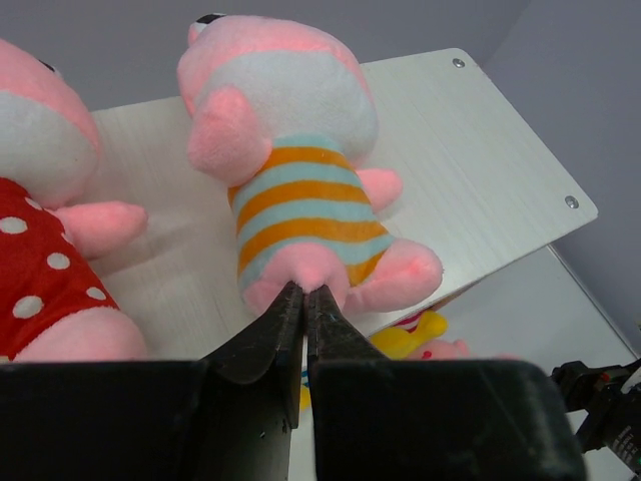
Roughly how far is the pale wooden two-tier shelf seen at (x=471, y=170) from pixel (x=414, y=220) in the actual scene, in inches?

Around 2.9 in

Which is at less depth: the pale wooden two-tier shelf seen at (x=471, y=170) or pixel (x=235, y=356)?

Pixel (x=235, y=356)

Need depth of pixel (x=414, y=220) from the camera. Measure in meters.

Around 0.262 m

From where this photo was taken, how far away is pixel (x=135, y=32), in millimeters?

Around 396 mm

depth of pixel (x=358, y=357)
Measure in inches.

Around 3.1 in

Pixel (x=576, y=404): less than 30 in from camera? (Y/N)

Y

